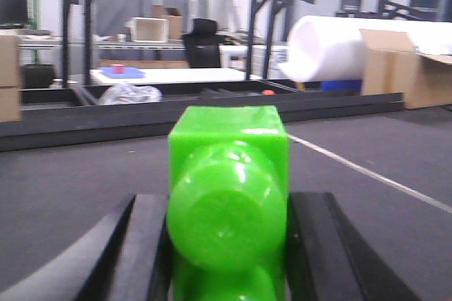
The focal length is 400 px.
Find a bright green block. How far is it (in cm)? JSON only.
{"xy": [228, 151], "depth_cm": 10.3}
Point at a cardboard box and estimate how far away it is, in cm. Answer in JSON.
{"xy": [427, 79], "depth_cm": 179.2}
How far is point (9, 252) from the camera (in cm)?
62.1
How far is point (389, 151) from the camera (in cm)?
117.3
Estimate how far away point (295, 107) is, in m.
1.486
